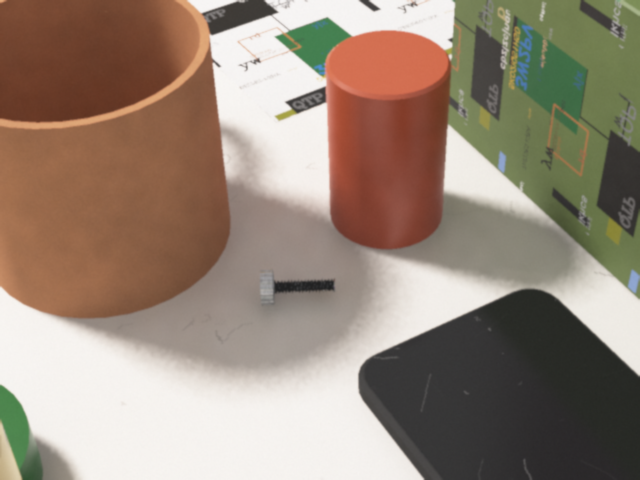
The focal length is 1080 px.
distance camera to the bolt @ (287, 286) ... 363 mm
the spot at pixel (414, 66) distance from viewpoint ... 353 mm
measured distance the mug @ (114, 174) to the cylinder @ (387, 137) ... 89 mm
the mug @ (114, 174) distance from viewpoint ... 327 mm
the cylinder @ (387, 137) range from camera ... 351 mm
